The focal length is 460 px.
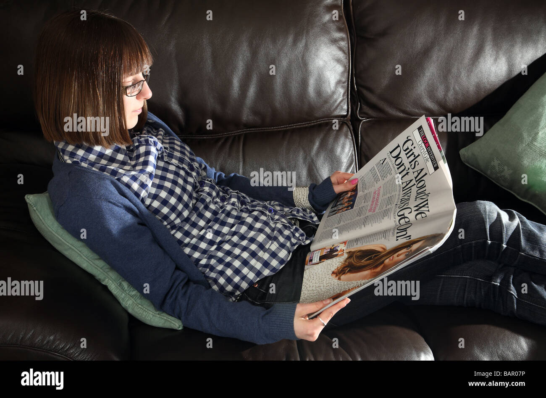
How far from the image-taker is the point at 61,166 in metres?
1.00

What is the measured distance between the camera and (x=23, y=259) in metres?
0.99

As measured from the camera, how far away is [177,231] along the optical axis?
1080 millimetres

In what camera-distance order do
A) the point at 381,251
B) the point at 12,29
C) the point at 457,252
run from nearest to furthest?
the point at 381,251 → the point at 457,252 → the point at 12,29

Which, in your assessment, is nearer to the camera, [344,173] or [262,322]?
[262,322]

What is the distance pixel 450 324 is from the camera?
1063 millimetres

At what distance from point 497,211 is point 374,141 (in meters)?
0.48

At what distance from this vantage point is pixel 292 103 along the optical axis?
144cm

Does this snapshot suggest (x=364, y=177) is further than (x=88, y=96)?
Yes

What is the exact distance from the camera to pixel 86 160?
999 mm

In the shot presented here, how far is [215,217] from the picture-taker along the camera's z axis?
1.14m

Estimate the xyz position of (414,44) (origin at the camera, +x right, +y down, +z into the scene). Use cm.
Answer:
(44, -47, 142)

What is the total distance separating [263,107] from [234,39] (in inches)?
8.6

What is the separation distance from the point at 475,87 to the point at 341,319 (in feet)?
2.84

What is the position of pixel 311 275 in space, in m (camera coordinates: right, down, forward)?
(0.08, 0.17, 1.00)

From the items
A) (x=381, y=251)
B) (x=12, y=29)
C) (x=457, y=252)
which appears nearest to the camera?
(x=381, y=251)

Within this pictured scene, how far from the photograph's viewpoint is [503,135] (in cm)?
136

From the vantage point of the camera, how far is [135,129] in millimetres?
1197

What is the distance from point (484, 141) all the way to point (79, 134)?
1132 millimetres

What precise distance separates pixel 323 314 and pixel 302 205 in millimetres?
429

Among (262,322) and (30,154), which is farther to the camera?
(30,154)

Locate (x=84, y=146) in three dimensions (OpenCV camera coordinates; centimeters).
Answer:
(-40, -11, 99)

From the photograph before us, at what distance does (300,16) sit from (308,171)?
47 centimetres
